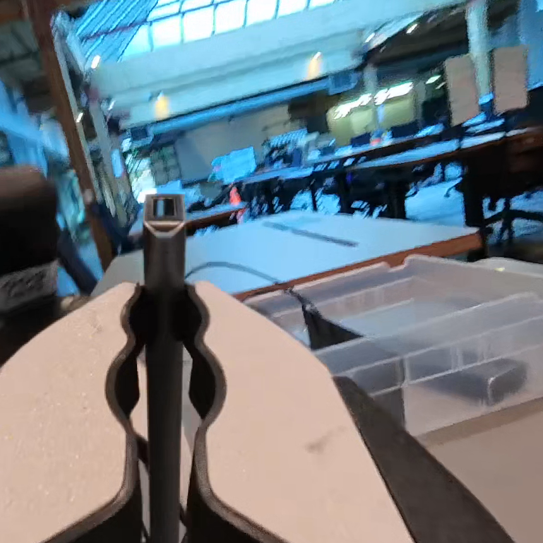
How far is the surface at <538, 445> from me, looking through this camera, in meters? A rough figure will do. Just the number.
0.42
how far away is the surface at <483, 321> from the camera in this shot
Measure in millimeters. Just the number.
441
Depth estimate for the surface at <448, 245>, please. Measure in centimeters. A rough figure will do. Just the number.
98
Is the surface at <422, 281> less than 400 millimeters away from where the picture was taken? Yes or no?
no
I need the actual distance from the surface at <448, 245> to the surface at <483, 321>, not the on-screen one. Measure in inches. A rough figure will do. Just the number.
22
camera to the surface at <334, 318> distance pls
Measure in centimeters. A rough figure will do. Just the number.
63
